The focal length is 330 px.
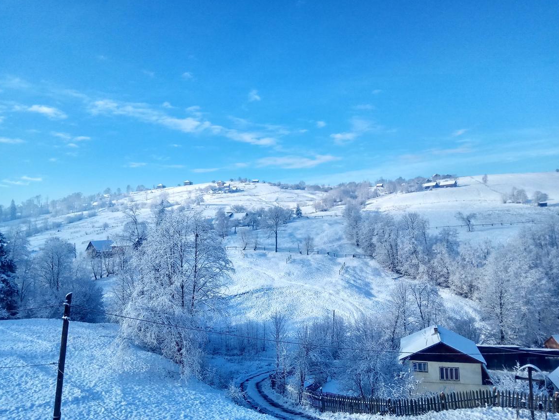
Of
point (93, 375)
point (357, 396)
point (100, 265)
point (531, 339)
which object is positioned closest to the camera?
point (93, 375)

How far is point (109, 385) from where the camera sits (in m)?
16.7

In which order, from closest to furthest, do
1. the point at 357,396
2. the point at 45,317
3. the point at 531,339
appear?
the point at 357,396 < the point at 45,317 < the point at 531,339

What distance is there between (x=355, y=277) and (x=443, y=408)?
42483 millimetres

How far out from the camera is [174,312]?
69.7 ft

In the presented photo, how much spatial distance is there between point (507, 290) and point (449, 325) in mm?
10157

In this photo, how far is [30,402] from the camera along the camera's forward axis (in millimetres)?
13646

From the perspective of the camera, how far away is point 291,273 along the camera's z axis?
194ft

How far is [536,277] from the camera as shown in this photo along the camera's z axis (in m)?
42.8

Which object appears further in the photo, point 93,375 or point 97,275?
point 97,275

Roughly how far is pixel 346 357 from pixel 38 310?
32.0 meters

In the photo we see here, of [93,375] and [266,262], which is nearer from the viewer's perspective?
[93,375]

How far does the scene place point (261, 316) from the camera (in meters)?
44.1

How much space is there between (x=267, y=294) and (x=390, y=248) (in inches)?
1205

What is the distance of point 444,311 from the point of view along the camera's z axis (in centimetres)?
3897

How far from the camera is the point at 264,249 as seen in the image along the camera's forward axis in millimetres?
74287

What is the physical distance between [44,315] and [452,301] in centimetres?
5339

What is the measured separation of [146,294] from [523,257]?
51.1m

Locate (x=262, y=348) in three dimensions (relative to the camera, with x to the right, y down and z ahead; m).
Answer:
(-1.98, 16.49, 39.25)

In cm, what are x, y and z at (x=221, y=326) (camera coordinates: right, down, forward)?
(-727, 1458, 4137)

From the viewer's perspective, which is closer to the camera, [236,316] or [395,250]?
[236,316]

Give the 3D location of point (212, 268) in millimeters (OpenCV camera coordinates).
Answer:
(-5055, 4423, 24786)

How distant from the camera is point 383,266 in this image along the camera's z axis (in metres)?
67.2
